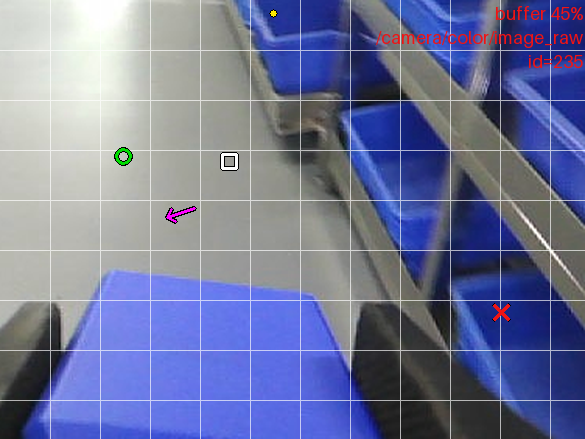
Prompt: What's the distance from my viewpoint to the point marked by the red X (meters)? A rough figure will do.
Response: 1.3

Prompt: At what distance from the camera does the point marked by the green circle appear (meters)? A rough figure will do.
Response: 2.1

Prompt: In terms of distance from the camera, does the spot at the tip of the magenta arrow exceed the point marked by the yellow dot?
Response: no

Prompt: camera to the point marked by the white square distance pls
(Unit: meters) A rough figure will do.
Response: 2.1

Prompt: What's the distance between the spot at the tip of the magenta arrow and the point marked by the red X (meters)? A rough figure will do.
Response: 0.9

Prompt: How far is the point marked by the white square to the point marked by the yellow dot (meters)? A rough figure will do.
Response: 0.5

